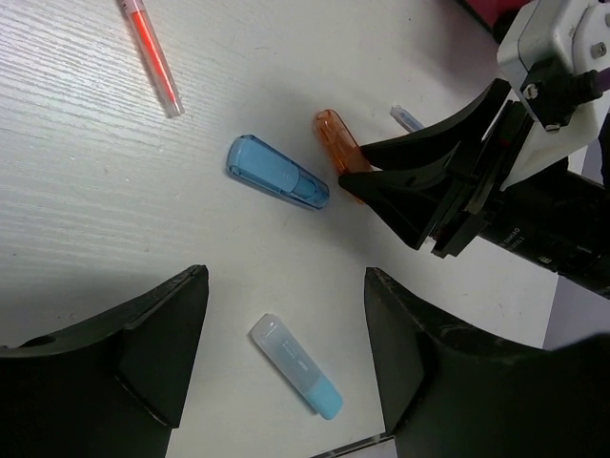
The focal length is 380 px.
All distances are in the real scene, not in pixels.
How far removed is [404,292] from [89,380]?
83mm

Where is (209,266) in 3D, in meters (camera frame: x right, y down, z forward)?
(-0.057, 0.022, 0.240)

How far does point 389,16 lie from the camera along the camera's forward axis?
0.305 m

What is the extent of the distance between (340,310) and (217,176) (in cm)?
16.2

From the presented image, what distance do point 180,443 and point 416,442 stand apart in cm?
21.5

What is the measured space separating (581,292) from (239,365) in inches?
27.44

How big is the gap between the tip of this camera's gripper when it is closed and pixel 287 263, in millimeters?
130

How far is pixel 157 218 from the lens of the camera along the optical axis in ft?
0.705

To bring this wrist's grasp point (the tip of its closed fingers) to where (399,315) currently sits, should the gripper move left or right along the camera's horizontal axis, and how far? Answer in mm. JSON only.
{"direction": "right", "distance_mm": 31}

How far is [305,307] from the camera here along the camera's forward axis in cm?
29.8

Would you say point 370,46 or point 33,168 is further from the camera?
point 370,46

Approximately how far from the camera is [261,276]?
26.7 cm

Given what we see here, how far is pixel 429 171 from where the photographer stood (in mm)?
216

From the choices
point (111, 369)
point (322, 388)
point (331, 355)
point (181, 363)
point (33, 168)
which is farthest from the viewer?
point (331, 355)

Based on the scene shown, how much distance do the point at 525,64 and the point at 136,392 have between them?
0.175 metres

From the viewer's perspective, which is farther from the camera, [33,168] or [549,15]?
[33,168]

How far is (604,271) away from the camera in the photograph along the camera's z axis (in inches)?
7.82

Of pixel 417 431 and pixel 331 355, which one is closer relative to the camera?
pixel 417 431

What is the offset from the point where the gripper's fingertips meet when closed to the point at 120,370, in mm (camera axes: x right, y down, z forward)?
(-32, 12, -72)

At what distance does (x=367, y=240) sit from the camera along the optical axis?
331mm

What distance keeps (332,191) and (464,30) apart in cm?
23.5

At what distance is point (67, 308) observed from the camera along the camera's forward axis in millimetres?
193

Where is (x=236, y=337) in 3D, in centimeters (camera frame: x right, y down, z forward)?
(-4.3, 7.3, 26.1)

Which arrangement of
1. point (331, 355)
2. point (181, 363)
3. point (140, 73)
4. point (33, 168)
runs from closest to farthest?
point (181, 363)
point (33, 168)
point (140, 73)
point (331, 355)

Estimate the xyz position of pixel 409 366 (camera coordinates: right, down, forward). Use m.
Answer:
(0.026, 0.031, 0.087)

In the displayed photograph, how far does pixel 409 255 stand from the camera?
14.78 inches

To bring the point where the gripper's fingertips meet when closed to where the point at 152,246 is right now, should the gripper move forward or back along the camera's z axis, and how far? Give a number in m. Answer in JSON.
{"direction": "forward", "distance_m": 0.066}
